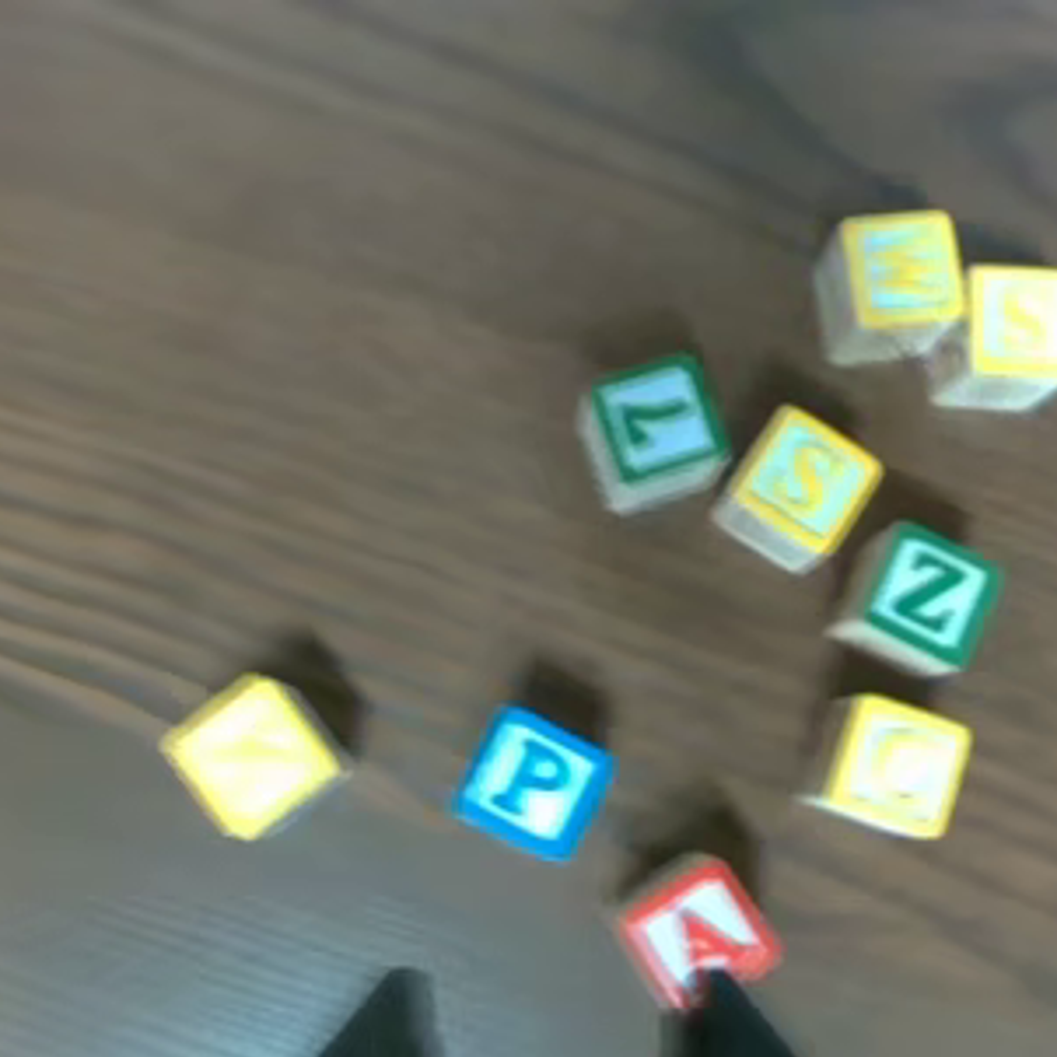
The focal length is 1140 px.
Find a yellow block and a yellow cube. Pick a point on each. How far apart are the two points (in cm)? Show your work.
Yellow block: at (1020, 295), depth ≈ 30.5 cm
Yellow cube: at (250, 750), depth ≈ 28.4 cm
Difference across the image ≈ 23.5 cm
Depth difference = 30.5 − 28.4 = 2.1 cm
Total distance = √(difference across the image² + depth difference²) = √(23.5² + 2.1²) = 23.6 cm
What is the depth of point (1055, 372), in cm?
30.2
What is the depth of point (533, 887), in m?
0.312
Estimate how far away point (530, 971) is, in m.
0.309
